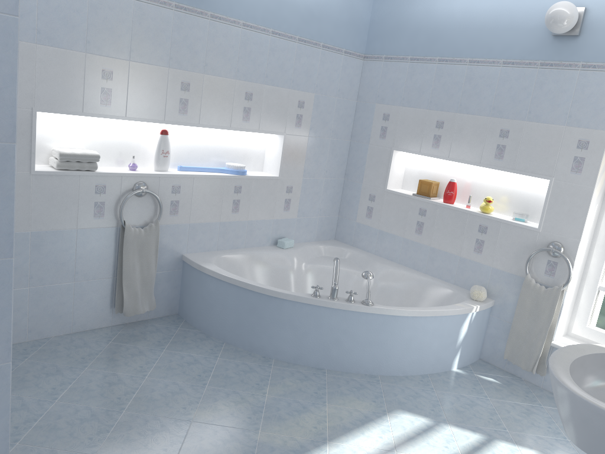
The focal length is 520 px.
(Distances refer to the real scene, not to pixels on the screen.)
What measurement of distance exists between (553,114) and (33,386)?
3.35 m

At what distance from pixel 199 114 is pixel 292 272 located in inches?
54.4

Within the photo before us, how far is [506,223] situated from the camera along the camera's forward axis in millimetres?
3543

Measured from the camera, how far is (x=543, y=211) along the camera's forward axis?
335 cm

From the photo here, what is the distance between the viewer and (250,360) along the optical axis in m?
3.22

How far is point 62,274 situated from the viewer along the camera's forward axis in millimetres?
3100

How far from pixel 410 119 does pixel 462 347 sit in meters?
1.75

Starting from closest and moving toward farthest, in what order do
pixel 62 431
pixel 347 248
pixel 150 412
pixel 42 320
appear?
pixel 62 431
pixel 150 412
pixel 42 320
pixel 347 248

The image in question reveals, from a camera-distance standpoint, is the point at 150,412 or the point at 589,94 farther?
the point at 589,94

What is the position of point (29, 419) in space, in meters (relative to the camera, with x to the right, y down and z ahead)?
(-1.24, 0.87, 2.38)

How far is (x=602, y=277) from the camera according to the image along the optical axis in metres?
3.31

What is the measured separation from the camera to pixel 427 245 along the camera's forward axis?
4.00 metres

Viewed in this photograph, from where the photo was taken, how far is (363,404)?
2911 mm

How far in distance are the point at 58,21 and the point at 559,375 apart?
9.23 feet

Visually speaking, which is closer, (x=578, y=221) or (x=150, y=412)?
(x=150, y=412)

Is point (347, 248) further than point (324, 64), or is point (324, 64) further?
point (347, 248)

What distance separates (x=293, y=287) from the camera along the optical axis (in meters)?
4.04

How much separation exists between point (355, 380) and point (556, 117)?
2.05 metres

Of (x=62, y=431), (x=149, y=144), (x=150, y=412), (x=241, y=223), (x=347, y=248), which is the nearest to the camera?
(x=62, y=431)

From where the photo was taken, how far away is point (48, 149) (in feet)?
10.0

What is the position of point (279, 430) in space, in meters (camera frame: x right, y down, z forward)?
(-0.11, 1.00, 2.57)

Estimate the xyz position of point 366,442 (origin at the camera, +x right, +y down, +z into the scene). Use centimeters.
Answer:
(32, 106, 258)

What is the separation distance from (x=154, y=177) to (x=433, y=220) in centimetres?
204
